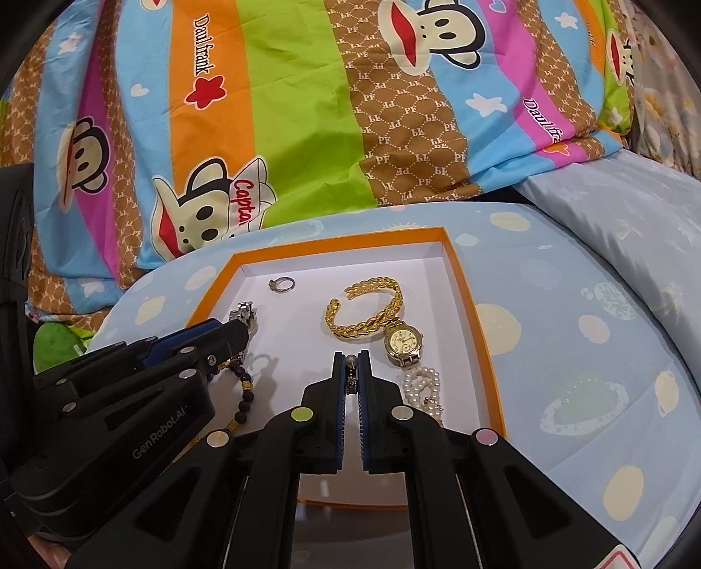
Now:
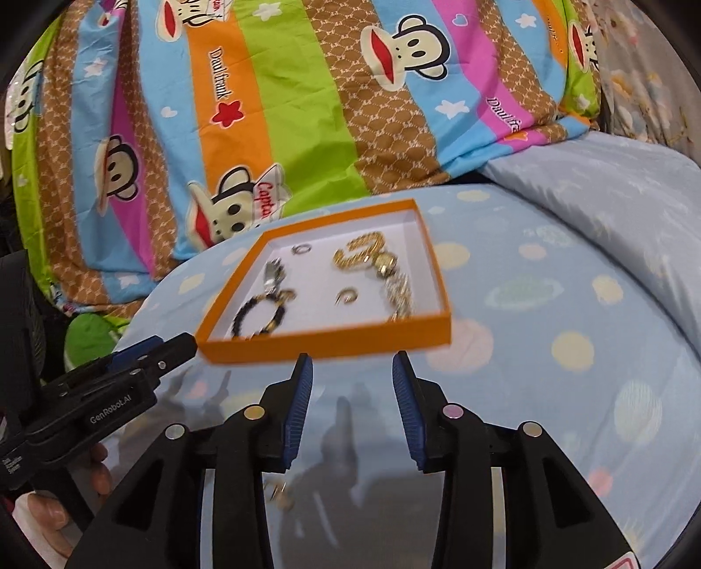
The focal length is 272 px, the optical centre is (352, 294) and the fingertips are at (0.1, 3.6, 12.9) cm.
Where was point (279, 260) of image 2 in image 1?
[250, 303]
